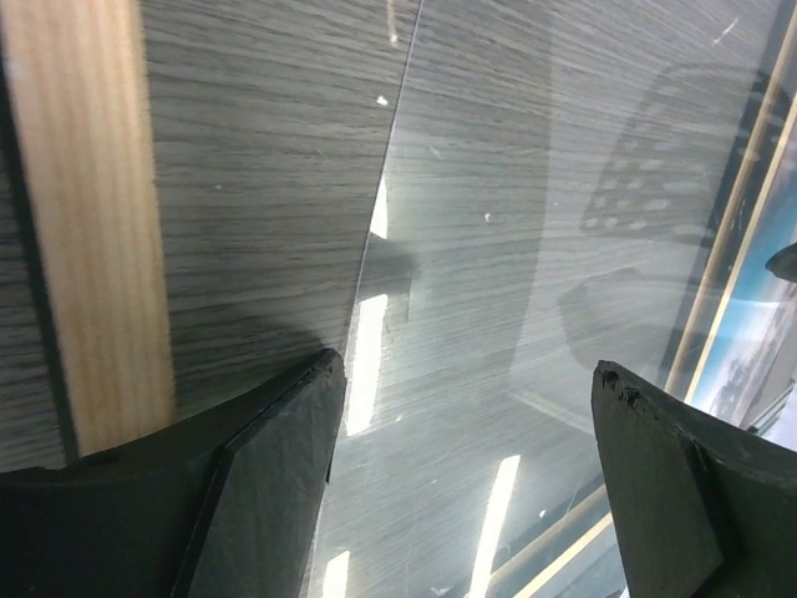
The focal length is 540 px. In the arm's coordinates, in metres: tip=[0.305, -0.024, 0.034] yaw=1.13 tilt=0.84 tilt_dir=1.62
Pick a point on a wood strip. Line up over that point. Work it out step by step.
Wood strip: pixel (75, 62)
Where the gripper would land: (399, 328)
Error right in the picture ≈ -0.063 m
Error up in the picture ≈ 0.080 m
Picture right, in the arm's axes = (cos(yaw), sin(yaw)) = (cos(1.13), sin(1.13)) = (0.427, 0.904)
Picture up, in the arm's axes = (-sin(yaw), cos(yaw)) = (-0.904, 0.427)
Move = error right × picture right + error up × picture up = -0.063 × (0.427, 0.904) + 0.080 × (-0.904, 0.427) = (-0.099, -0.023) m
Target = tip + move = (0.305, -0.024) + (-0.099, -0.023) = (0.206, -0.047) m
Distance to move = √((-0.099)² + (-0.023)²) = 0.102 m
Lined up before moving (within 0.02 m)? 0.102 ≥ 0.02, so no
